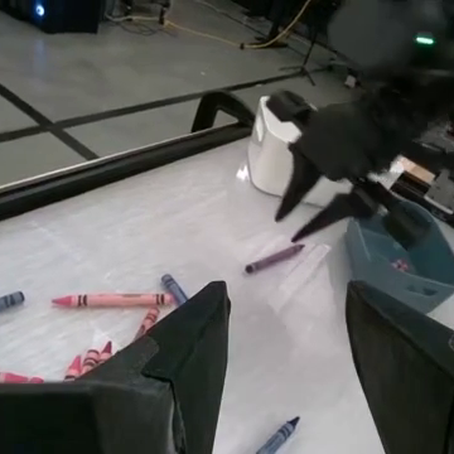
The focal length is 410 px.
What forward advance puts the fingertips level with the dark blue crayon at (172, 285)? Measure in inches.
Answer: 8.5
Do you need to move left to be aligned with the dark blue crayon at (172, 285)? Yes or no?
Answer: yes
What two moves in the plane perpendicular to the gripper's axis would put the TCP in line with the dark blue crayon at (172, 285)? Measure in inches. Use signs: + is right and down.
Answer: (-3.0, 4.3)
